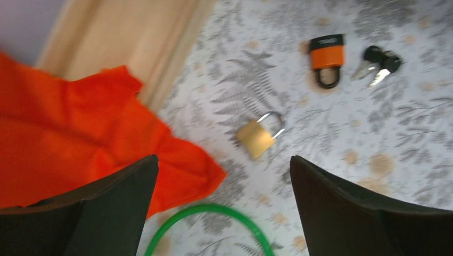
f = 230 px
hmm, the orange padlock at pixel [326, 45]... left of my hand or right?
Right
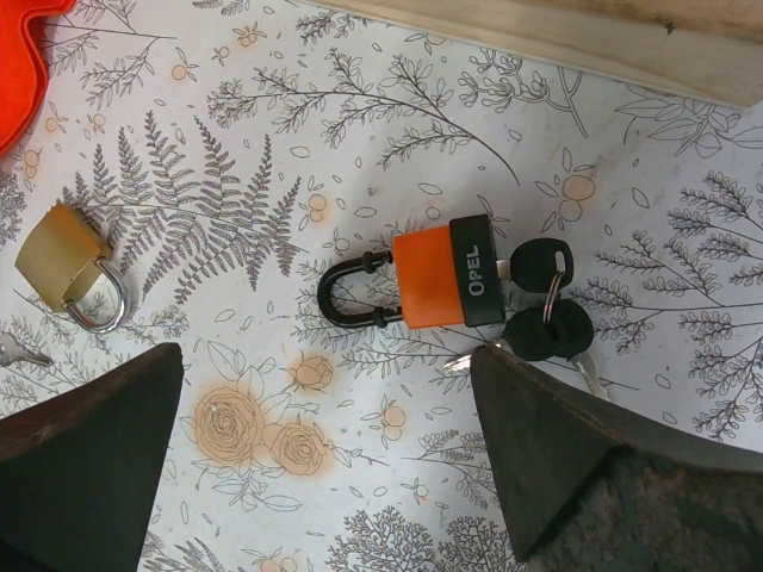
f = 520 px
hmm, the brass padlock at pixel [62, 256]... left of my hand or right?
Left
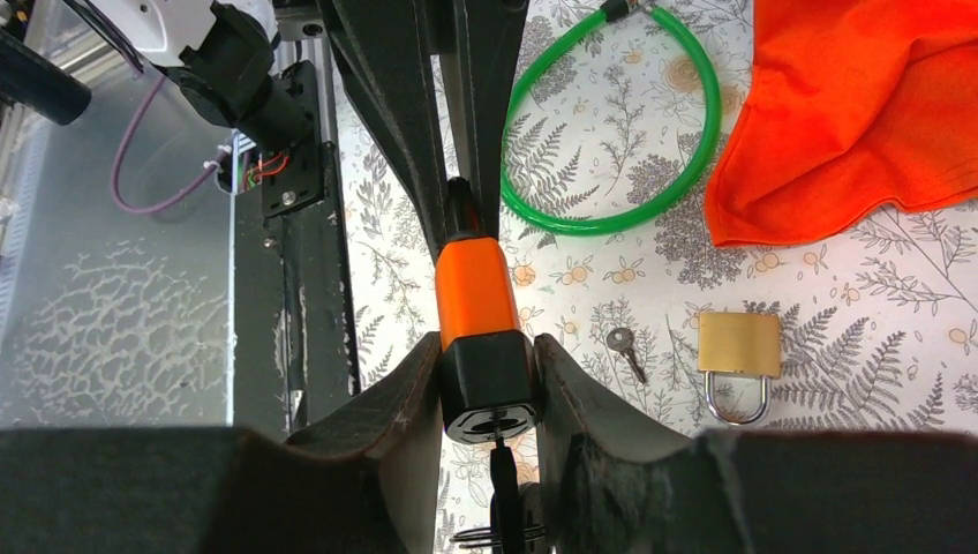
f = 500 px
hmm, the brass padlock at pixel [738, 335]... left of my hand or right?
Right
